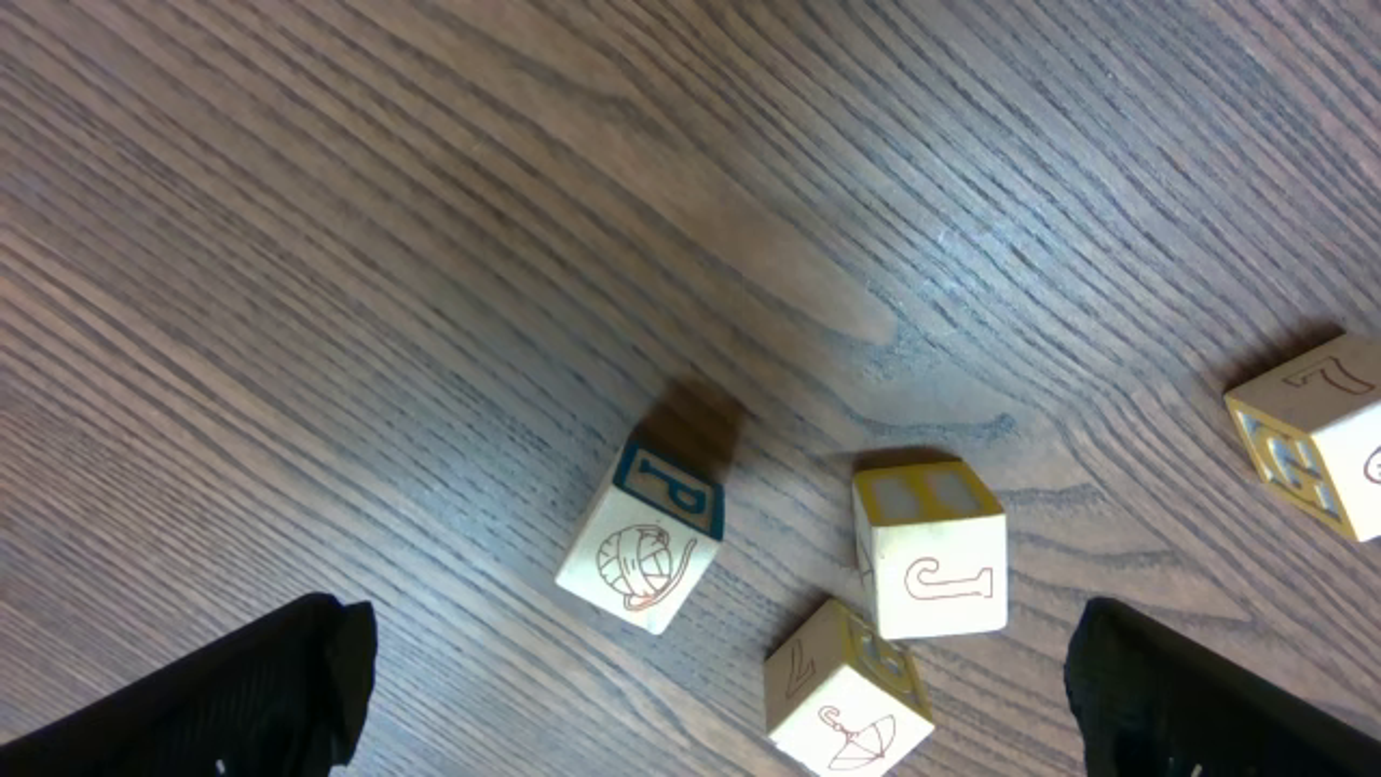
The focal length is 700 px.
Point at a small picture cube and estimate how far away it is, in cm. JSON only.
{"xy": [928, 510], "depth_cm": 16.1}
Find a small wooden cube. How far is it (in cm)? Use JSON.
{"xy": [846, 691], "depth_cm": 17.2}
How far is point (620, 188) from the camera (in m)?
0.168
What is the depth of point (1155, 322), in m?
0.169
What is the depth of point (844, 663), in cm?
17.1
